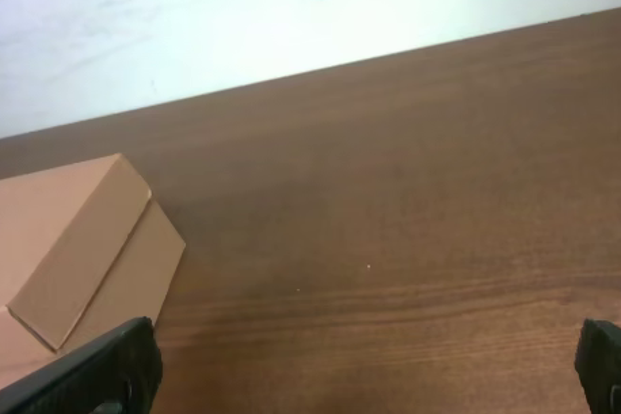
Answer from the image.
**Where does the box near (x=64, y=243) sit laterally compared with the fingertips?**
left: 18 centimeters

**Tell me how much farther the gripper must advance to line up with the box near (x=64, y=243).**
about 14 centimeters

